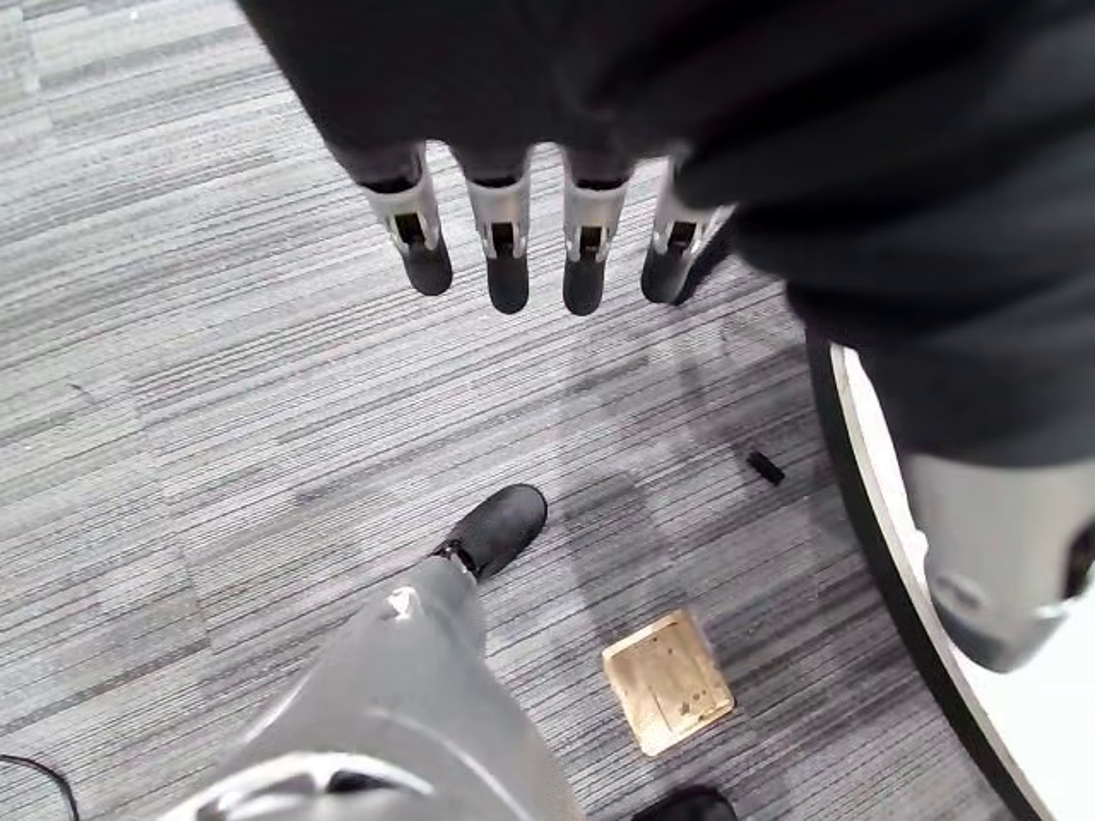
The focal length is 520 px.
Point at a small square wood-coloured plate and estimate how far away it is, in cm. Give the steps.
Position in the image: (662, 674)
Opposite edges: (624, 703), (713, 659)
Span in pixels = √((713 - 624)² + (703 - 659)²) = 99 px
Real span ≈ 10.2 cm
Depth = focal length × real span / span in pixels = 520 × 10.2 / 99 = 53.6 cm
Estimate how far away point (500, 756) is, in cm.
18.5
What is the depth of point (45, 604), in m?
0.495
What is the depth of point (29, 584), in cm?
49.7
